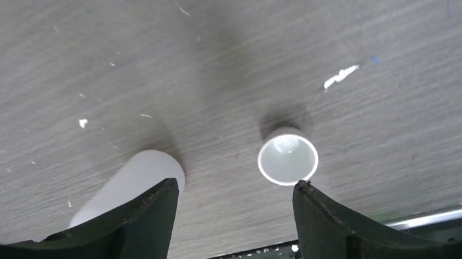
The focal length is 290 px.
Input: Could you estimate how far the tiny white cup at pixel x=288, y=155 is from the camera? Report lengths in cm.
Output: 22.2cm
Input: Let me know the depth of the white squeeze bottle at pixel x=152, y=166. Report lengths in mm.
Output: 249mm
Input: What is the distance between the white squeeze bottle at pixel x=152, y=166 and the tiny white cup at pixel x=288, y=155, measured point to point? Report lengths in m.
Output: 0.117m
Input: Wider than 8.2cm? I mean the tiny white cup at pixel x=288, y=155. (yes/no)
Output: no
